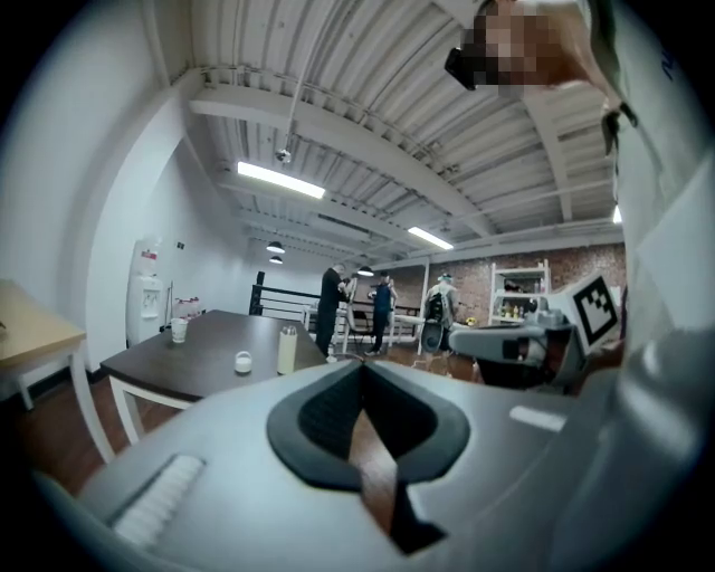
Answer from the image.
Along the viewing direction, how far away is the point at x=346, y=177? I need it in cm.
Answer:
258
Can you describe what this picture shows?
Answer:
A wide-angle view from a gripper shows a large room with tables, a water dispenser, shelves against a brick wall and several people standing around.
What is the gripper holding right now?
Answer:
Nothing
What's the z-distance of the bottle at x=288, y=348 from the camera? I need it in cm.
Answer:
55
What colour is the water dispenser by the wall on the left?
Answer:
White
